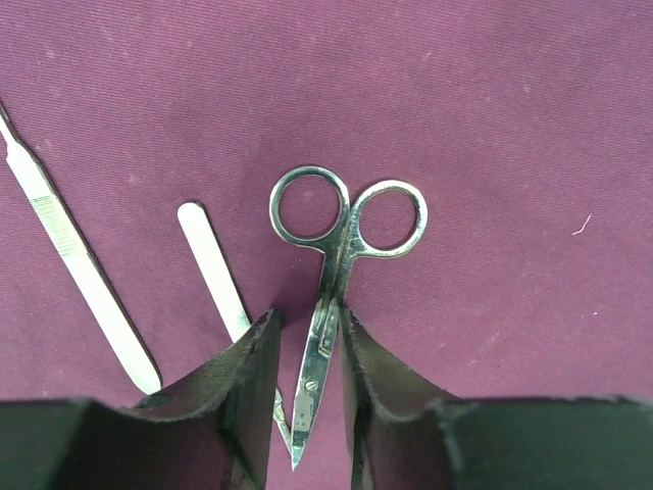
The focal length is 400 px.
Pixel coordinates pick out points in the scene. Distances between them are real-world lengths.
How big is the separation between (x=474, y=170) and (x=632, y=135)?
0.167 feet

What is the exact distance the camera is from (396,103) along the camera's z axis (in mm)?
118

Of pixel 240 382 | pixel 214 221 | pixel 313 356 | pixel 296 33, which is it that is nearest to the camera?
pixel 240 382

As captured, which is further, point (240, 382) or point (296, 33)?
point (296, 33)

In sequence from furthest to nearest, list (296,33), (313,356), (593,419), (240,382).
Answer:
(313,356) > (296,33) > (240,382) > (593,419)

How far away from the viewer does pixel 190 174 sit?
0.12 m

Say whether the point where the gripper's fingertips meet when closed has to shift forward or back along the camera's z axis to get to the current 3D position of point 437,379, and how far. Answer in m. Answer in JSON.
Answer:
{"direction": "forward", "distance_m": 0.018}

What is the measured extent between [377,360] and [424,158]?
0.216ft

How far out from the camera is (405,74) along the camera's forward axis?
11.4 centimetres

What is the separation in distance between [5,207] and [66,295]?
34 millimetres

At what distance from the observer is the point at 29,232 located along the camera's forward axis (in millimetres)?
128

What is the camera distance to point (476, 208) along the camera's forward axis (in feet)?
0.44

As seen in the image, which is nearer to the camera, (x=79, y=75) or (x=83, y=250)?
(x=79, y=75)

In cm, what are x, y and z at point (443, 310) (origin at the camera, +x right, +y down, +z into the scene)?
(4.2, 2.4, 15.2)

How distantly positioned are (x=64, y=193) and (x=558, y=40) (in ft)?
0.51

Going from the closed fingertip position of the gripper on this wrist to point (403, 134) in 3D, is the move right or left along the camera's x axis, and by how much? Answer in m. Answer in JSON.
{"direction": "right", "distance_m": 0.030}

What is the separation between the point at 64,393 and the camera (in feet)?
0.52

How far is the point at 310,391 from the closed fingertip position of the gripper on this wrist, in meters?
0.04

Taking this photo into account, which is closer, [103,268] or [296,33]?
[296,33]

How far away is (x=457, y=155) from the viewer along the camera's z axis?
12.6cm

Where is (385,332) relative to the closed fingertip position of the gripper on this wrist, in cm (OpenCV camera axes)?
(2.8, 0.8, 0.6)

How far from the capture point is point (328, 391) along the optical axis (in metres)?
0.17

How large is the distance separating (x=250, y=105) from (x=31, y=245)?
0.287ft

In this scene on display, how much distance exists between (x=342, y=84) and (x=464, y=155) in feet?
0.15

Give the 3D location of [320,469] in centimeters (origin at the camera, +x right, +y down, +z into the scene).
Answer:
(-0.6, 10.4, 18.6)

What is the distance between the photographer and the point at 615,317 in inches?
6.21

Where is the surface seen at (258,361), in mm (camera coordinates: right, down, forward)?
(-18, 27, 96)
